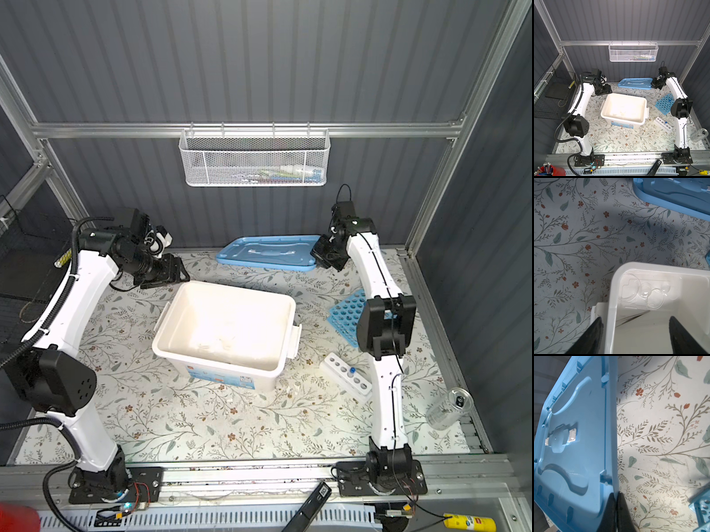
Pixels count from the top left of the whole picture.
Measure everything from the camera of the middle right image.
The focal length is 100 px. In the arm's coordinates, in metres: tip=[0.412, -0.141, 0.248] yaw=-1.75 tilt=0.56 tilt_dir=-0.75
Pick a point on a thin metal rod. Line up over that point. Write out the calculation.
Thin metal rod: pixel (633, 316)
Where the gripper would land: (610, 283)
Offset right in the image ≈ 0.077 m
Offset up in the image ≈ -0.110 m
Image right, in the arm's axes = (cos(yaw), sin(yaw)) = (cos(-1.75), sin(-1.75)) = (-0.178, -0.984)
Image up, in the arm's axes = (-sin(yaw), cos(yaw)) = (0.984, -0.178)
Move = offset right * image right + offset up * image up = 0.077 * (-0.178, -0.984) + (-0.110) * (0.984, -0.178) = (-0.122, -0.056) m
Target = tip + move = (0.412, -0.141) + (-0.122, -0.056) = (0.290, -0.197) m
Length of the move = sqrt((-0.122)^2 + (-0.056)^2) = 0.134 m
Lined up to begin with (within 0.02 m)? 0.134 >= 0.02, so no
